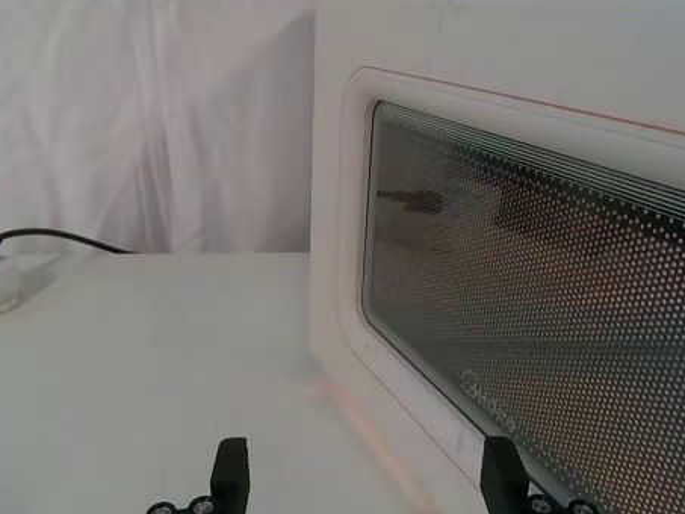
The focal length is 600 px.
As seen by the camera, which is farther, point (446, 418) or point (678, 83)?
point (446, 418)

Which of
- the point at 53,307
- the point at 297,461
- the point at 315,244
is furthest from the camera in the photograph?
the point at 53,307

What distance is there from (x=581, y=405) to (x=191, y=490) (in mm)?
211

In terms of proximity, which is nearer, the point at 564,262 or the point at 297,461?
the point at 564,262

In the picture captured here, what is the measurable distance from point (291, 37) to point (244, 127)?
0.353ft

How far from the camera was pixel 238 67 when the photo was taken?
0.63 metres

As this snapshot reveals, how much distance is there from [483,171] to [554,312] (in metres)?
0.06

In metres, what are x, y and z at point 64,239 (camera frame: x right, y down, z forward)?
(-0.312, -0.020, 0.664)

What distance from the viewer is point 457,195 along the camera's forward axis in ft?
0.85

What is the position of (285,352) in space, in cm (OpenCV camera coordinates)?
(-4.3, 7.2, 45.1)

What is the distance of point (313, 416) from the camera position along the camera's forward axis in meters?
0.38

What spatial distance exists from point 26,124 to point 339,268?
453 millimetres

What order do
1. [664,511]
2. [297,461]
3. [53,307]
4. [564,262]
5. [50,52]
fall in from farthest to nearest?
[50,52], [53,307], [297,461], [564,262], [664,511]

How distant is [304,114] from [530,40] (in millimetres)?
470

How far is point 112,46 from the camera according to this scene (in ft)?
2.00

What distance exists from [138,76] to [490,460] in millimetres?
576

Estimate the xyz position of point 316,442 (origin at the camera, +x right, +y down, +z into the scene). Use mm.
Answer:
(-15, 110, 358)

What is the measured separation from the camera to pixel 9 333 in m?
0.47

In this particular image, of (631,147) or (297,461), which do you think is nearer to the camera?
(631,147)

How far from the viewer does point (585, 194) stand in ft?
0.64

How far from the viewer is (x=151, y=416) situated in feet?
1.24

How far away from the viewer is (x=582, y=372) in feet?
0.68

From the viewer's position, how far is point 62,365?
43.0 centimetres
